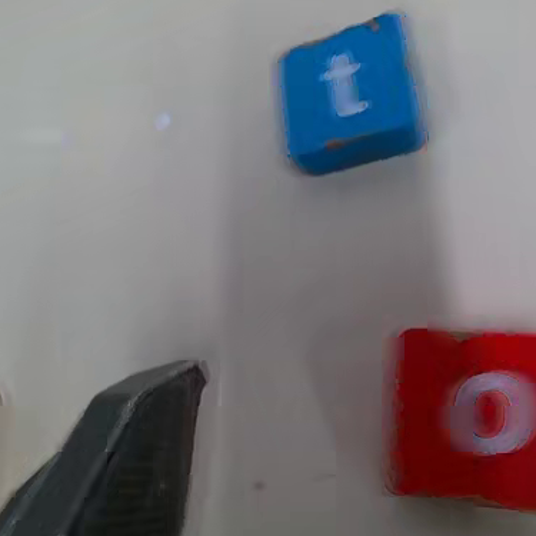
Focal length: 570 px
How far into the scene is the red block near (476, 405), counting from the camera?
A. 0.061 m
B. 0.140 m
C. 0.092 m
D. 0.211 m
C. 0.092 m
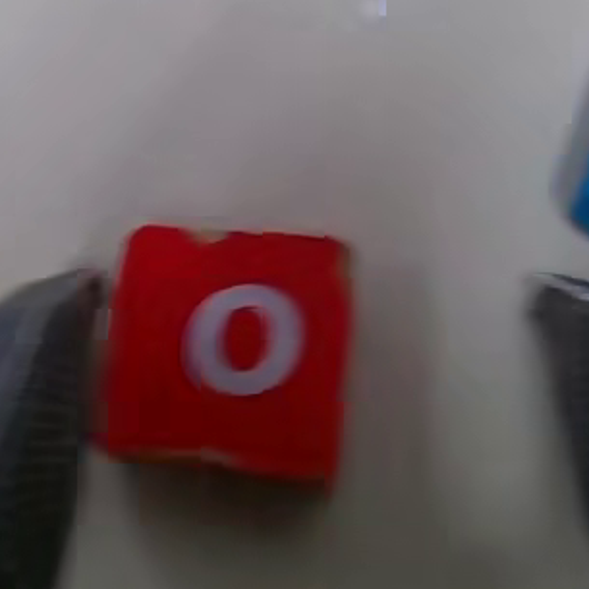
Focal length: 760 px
How far into the scene is the red block near (228, 323), counting from the camera?
A. 0.094 m
B. 0.175 m
C. 0.051 m
D. 0.326 m
A. 0.094 m
